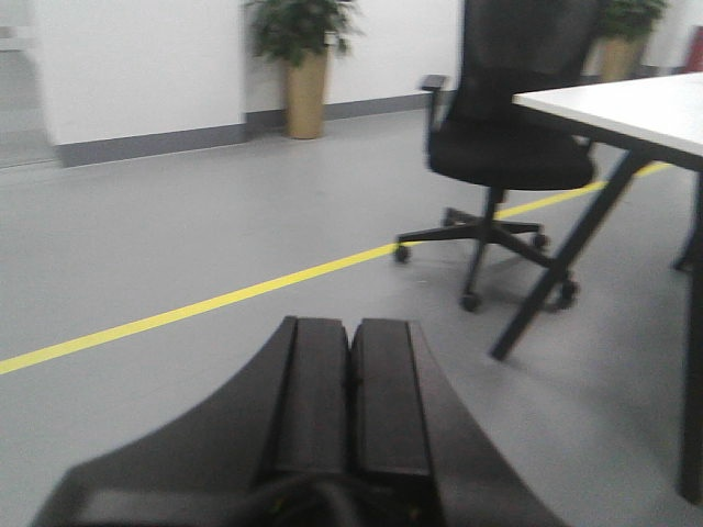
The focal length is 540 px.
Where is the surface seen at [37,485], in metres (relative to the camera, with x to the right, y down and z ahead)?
(-0.625, 0.511, 1.127)

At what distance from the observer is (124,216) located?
228.1 cm

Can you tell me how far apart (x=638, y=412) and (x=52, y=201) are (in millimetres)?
2341

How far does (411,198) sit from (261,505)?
2629mm

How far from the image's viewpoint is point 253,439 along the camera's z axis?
0.257 ft

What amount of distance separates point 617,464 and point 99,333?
4.595 feet

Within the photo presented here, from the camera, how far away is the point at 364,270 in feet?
6.539

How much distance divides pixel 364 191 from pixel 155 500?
104.13 inches

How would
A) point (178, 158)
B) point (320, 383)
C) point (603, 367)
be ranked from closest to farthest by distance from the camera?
1. point (320, 383)
2. point (603, 367)
3. point (178, 158)

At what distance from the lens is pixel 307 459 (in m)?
0.082

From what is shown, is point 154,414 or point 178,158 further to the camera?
point 178,158

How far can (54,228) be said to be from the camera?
7.106 ft

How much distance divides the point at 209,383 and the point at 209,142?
194.3cm

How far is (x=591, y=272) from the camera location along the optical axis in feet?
6.608

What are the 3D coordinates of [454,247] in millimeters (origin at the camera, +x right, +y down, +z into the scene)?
(459, 32, 2170)

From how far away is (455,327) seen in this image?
1.674m

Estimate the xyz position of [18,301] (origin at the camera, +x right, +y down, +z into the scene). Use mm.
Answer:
(-1020, 196, 1730)

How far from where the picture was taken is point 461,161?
5.327ft

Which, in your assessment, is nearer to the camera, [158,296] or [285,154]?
[158,296]

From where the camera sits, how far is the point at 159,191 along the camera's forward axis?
2.538 m

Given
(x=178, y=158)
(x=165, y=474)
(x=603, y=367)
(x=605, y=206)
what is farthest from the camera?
(x=178, y=158)

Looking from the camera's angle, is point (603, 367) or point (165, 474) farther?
point (603, 367)

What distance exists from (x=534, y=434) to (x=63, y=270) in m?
1.589
